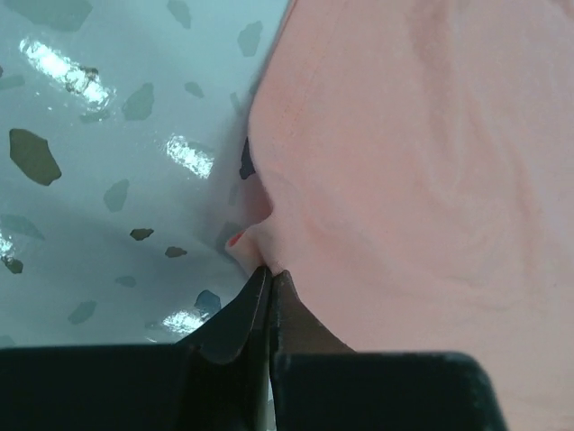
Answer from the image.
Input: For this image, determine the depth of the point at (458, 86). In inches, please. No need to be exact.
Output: roughly 9 inches
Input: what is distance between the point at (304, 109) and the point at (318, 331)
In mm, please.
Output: roughly 122 millimeters
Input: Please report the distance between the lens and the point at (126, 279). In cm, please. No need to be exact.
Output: roughly 15 centimeters
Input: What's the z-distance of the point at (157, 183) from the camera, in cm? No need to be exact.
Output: roughly 15 centimeters
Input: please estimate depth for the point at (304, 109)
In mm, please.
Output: roughly 174 millimeters
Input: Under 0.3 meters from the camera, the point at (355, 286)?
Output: yes
